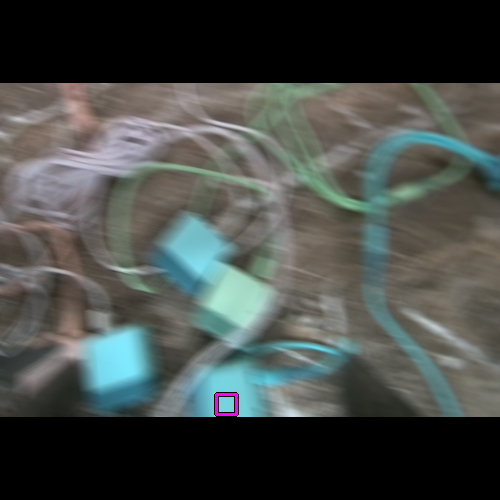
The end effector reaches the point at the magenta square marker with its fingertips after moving 0.011 m right, 0.084 m down and 0.038 m forward.
